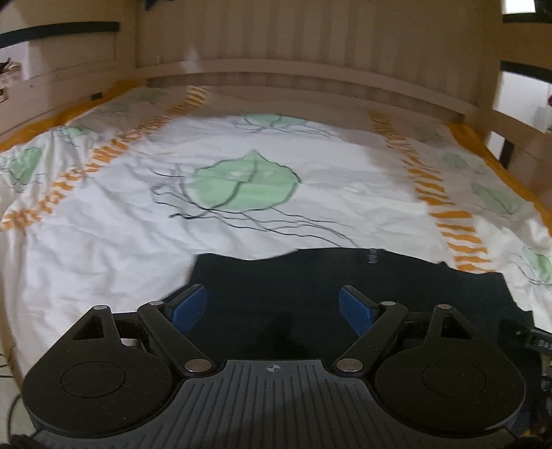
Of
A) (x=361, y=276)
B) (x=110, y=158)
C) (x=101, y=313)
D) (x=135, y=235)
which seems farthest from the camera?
(x=110, y=158)

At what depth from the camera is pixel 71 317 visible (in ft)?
0.648

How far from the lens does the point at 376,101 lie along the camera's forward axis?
38.89 inches

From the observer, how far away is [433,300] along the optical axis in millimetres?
217

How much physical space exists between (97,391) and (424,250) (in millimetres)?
386

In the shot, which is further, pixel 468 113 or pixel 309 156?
pixel 468 113

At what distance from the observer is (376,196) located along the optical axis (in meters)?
0.441

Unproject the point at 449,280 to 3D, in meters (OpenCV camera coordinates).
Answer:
(0.197, 0.054, 0.234)

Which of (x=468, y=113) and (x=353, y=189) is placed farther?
(x=468, y=113)

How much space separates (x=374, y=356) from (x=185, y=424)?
0.053 m

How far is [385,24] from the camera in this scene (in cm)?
77.2

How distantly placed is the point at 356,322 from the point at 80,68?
1.275 metres

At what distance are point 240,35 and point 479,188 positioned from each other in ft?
3.668

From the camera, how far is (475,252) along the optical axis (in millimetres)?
322

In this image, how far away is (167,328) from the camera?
7.8 cm

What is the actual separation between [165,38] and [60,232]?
1172 mm

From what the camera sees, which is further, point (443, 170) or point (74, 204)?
point (443, 170)

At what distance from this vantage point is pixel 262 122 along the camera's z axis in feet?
2.508

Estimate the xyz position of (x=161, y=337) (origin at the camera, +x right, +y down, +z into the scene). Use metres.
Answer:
(-0.036, 0.034, 0.073)

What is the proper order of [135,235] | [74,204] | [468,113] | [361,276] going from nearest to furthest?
1. [361,276]
2. [135,235]
3. [74,204]
4. [468,113]

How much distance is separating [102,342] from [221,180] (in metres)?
0.408

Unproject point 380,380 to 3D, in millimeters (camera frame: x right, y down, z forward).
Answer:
(27, 37, 53)

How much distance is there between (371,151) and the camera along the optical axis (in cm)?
59.4
